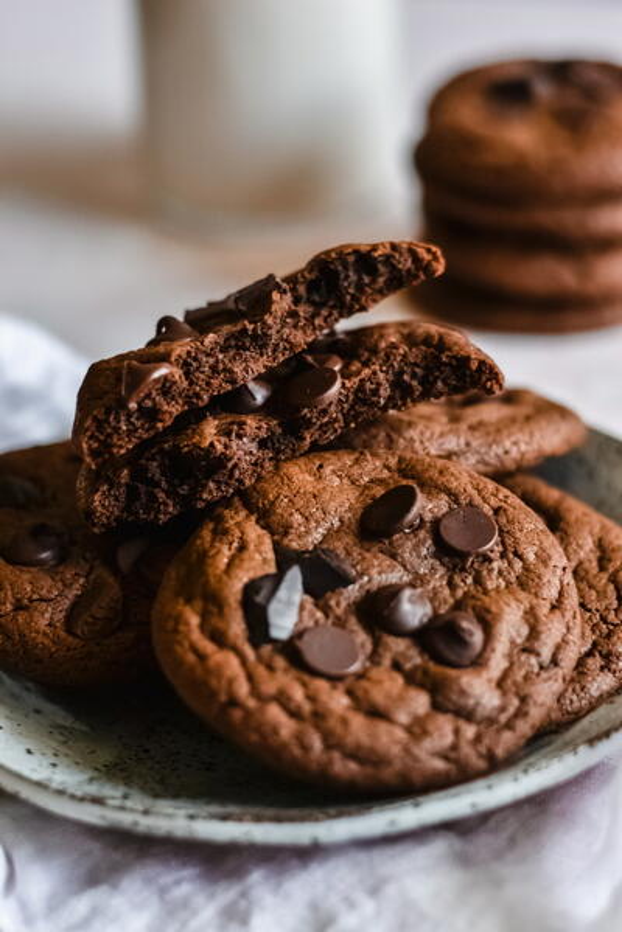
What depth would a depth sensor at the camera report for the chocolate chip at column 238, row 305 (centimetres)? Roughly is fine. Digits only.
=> 37
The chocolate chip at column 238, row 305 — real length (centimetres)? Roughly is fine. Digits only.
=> 2
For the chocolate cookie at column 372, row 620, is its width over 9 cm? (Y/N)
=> N
